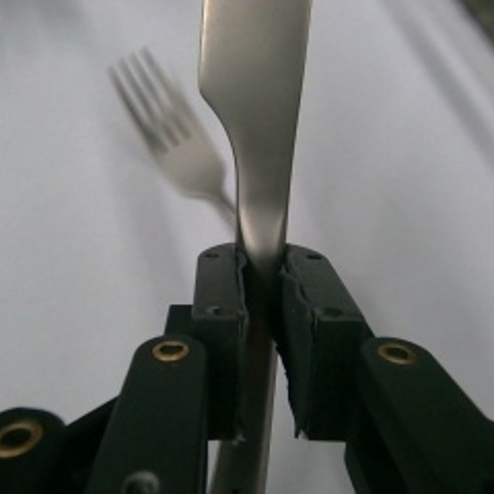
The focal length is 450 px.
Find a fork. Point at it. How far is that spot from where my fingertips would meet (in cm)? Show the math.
Where the fingertips would meet: at (249, 273), depth ~ 11.2 cm
Fork: at (155, 101), depth ~ 19.9 cm
Forward = object depth - fingertip depth = 19.9 - 11.2 = 8.7 cm
Right of the fingertips ~ -3.5 cm
Down from the fingertips ~ -7.1 cm
Total distance = sqrt(forward**2 + right**2 + down**2) = sqrt(8.7**2 + (-3.5)**2 + (-7.1)**2) = 11.8 cm
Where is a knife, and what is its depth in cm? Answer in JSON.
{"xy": [254, 29], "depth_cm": 8.2}
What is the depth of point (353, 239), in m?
0.168
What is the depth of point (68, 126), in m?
0.198
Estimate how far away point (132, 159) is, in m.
0.188
